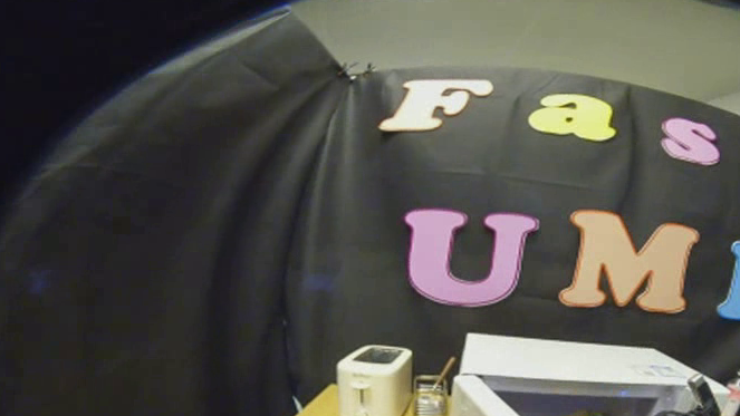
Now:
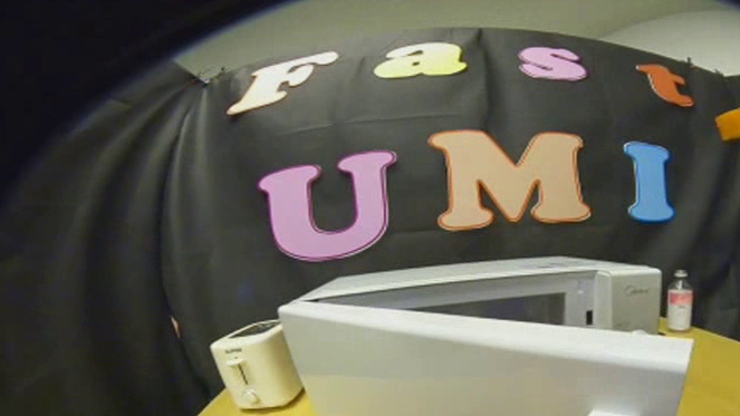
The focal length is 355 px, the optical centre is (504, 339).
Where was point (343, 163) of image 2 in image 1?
[489, 219]
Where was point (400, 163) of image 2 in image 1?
[540, 231]
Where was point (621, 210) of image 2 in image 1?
[711, 306]
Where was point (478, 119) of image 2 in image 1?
[616, 199]
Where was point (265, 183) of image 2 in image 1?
[410, 218]
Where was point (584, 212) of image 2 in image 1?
[680, 305]
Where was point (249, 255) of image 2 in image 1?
[376, 280]
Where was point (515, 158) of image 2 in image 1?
[638, 247]
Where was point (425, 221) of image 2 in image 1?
[547, 290]
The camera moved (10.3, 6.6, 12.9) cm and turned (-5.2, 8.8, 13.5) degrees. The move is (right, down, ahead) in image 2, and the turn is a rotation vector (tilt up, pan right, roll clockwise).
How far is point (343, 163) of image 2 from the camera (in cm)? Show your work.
Same point in image 1: (489, 219)
Lens distortion: too large to triangulate
Depth ≈ 61.0 cm
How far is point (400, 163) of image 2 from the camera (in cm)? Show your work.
Same point in image 1: (540, 231)
Lens distortion: too large to triangulate
Depth ≈ 64.7 cm
